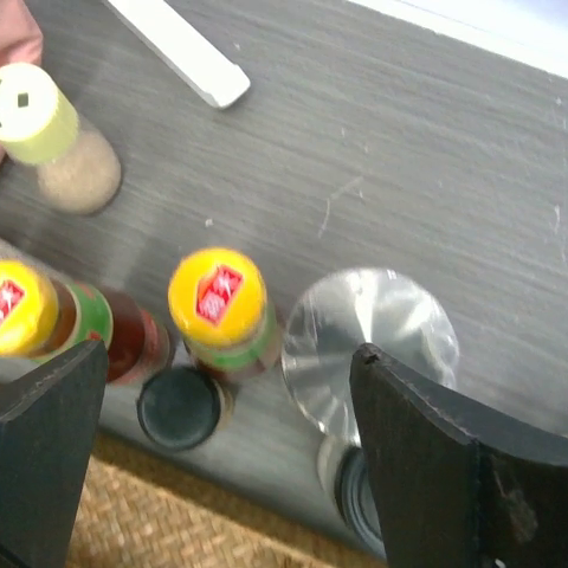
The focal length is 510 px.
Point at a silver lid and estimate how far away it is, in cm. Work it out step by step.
Location: (367, 307)
Edges: (290, 392), (438, 302)
Apparent size = sqrt((438 - 290)**2 + (392 - 302)**2) = 173 px
True size ~ 6.7 cm
Depth = focal length * true size / apparent size = 510 * 6.7 / 173 = 19.8 cm
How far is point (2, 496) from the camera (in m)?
0.09
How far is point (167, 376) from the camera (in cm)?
25.0
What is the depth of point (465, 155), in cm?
37.0
